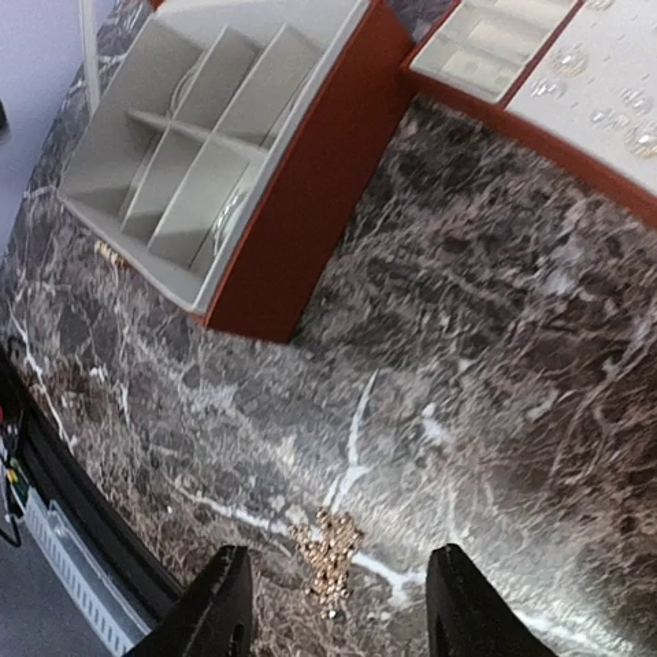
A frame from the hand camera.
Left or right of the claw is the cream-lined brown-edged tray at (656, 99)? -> Right.
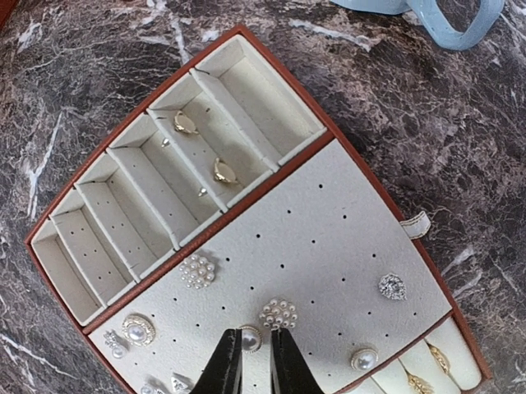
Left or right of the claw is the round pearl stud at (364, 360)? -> Right.
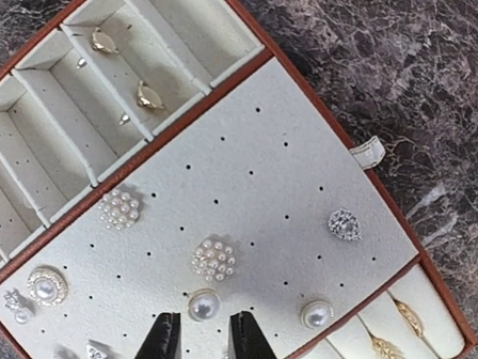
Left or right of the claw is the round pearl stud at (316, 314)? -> Right.
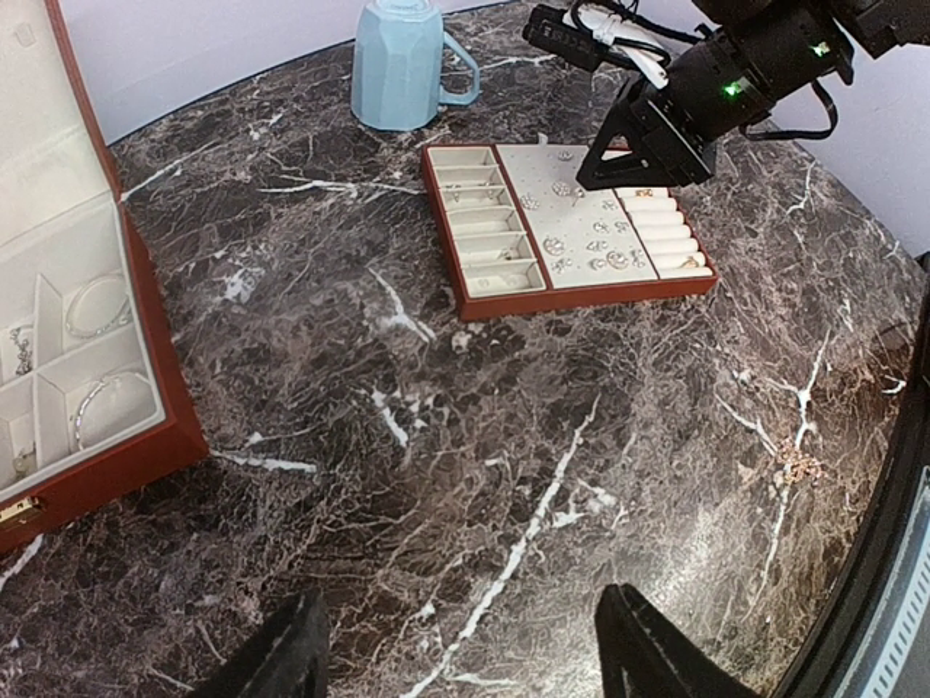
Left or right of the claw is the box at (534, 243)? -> Right.
